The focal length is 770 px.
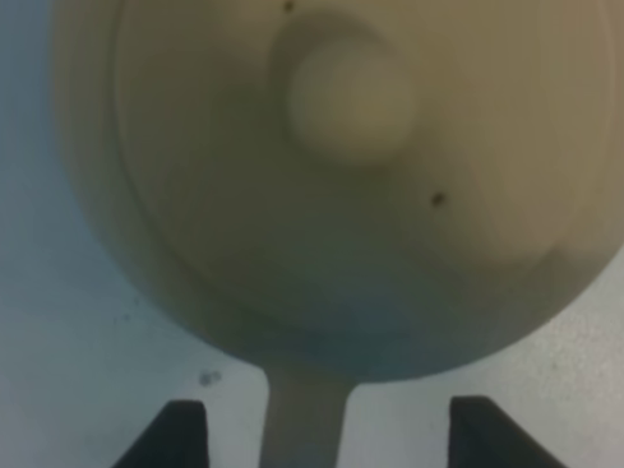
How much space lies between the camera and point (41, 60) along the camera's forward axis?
0.145 metres

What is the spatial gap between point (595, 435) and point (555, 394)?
14mm

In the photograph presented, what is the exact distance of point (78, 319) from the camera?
0.161m

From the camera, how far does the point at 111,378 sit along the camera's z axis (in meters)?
0.165

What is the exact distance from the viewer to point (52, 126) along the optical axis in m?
0.149

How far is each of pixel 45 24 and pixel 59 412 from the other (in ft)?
0.264

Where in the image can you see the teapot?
(369, 144)

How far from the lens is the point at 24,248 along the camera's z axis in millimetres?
157

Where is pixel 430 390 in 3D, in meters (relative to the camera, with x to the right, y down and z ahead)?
(0.026, 0.035, 0.172)

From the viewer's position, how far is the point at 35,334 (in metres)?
0.162

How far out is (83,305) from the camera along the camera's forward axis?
0.160 meters

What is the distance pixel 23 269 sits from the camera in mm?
158

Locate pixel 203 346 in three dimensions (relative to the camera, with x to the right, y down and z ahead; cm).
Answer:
(-2.2, 2.3, 16.1)

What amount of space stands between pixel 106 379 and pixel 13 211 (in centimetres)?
4.0

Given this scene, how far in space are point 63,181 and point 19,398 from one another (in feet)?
0.162
